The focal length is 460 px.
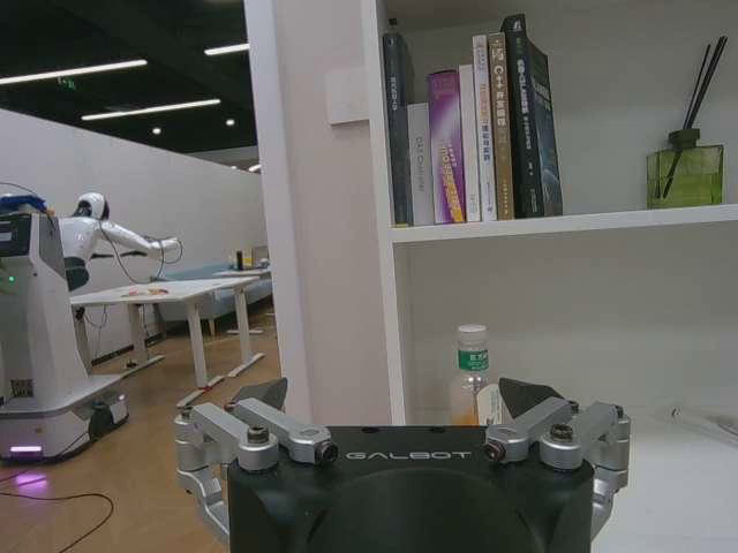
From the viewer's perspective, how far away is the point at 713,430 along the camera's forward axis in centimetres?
67.5

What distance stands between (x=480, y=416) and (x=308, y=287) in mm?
406

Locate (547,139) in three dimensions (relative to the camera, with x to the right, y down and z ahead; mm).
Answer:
(266, -217, 686)

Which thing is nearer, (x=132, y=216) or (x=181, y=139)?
(x=132, y=216)

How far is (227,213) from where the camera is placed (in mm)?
6529

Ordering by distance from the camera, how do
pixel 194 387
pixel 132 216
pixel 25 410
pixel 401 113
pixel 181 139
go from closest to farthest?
pixel 401 113 < pixel 25 410 < pixel 194 387 < pixel 132 216 < pixel 181 139

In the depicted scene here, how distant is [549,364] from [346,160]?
1.678ft

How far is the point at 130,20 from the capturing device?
5.099 meters

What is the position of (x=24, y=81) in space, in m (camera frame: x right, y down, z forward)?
(-4.640, -2.706, 6.046)

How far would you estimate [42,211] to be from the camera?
2.330 meters

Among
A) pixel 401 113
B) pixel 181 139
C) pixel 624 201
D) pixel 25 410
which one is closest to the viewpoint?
pixel 401 113

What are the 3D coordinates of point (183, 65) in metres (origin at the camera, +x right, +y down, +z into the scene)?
(-2.565, -2.988, 6.186)

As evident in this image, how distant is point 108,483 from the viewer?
2124 mm

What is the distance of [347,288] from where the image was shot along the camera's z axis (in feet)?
2.777

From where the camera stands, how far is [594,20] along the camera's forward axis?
0.711 m

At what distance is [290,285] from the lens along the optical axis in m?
0.856

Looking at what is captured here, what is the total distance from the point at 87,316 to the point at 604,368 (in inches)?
175.75

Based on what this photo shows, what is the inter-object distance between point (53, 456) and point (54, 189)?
2546mm

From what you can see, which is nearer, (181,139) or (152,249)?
(152,249)

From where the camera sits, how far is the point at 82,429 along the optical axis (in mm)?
2474

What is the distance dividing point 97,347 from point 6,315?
2102mm

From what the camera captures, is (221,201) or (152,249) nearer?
(152,249)

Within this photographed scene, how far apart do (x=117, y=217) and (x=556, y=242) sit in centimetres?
409.9
